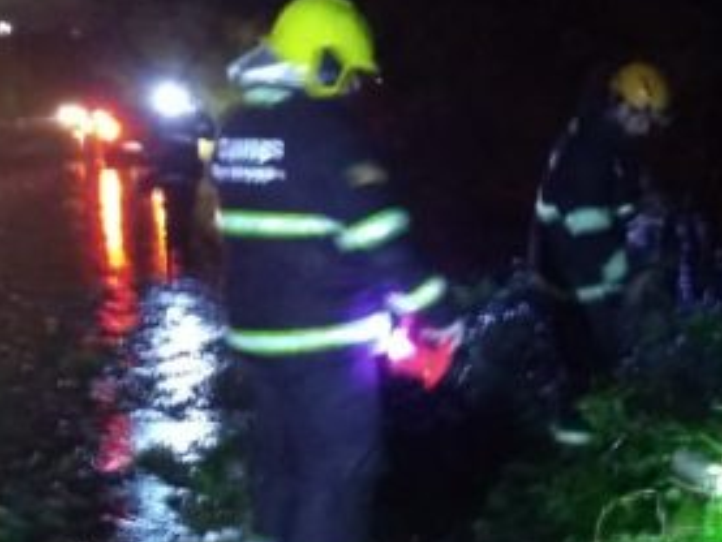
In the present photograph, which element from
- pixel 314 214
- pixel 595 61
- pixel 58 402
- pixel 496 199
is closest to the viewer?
pixel 314 214

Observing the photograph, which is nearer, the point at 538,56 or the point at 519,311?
the point at 519,311

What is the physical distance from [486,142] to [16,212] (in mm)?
6437

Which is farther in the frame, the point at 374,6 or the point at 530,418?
the point at 374,6

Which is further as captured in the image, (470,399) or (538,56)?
(538,56)

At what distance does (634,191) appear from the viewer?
7.87 metres

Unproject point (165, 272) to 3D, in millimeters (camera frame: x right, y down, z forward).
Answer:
(-1599, 12, 15560)

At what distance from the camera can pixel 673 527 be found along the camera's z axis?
6.19 m

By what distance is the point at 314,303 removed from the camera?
5.67 meters

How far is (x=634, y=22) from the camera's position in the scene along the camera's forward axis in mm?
13657

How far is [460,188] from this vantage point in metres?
18.3

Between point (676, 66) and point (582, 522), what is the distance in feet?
23.9

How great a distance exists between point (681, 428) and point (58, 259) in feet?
33.8

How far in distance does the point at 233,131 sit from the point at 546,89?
1140 cm

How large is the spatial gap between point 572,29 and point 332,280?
10086 millimetres

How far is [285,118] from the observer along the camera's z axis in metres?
5.61

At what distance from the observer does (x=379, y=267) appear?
222 inches

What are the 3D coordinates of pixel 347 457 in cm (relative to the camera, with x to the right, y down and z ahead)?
(-4, 58, 578)

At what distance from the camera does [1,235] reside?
1868cm

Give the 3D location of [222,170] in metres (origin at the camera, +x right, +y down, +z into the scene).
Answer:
(-0.42, -0.31, 5.76)

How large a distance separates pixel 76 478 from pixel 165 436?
3.00ft

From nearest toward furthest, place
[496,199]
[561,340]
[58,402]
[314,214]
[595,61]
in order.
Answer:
[314,214] → [561,340] → [58,402] → [595,61] → [496,199]

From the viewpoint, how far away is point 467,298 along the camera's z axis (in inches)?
443
